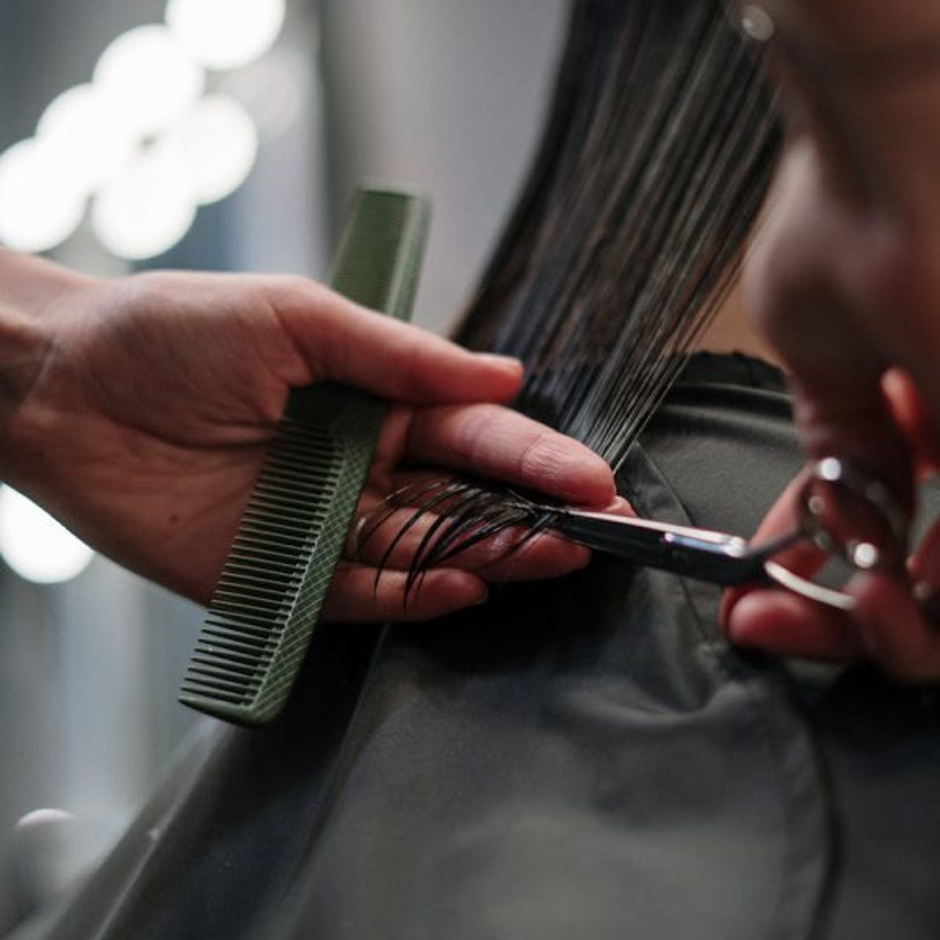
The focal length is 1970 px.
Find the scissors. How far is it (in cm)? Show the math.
Location: (733, 561)
Edges: (552, 527), (906, 527)
Span in the image = 906 − 552 = 354 px
Physical span ≈ 10.1 cm
Depth = focal length × physical span ÷ span in the image = 1970 × 10.1 ÷ 354 = 56.2 cm
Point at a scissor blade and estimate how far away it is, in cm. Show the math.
Location: (665, 545)
Edges: (556, 522), (762, 567)
Span in the image = √((762 − 556)² + (567 − 522)²) = 211 px
Physical span ≈ 6.4 cm
Depth = focal length × physical span ÷ span in the image = 1970 × 6.4 ÷ 211 = 59.8 cm
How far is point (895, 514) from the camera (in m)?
0.544
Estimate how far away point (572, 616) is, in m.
0.639
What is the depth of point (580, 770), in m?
0.586
